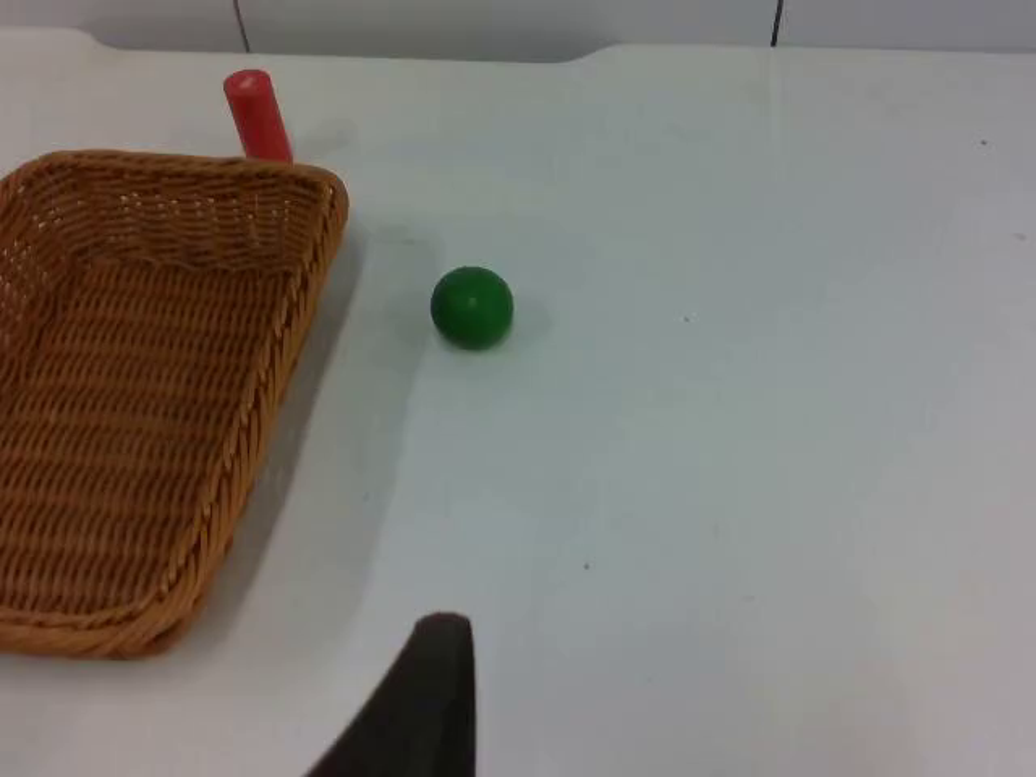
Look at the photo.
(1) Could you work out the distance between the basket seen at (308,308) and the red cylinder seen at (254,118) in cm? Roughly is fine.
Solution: 18 centimeters
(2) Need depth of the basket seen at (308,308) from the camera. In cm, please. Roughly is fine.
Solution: 48 centimeters
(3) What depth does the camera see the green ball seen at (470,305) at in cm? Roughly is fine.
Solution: 49 centimeters
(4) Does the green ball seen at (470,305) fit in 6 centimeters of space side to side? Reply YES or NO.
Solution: YES
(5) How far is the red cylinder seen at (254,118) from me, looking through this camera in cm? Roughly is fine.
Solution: 60 centimeters
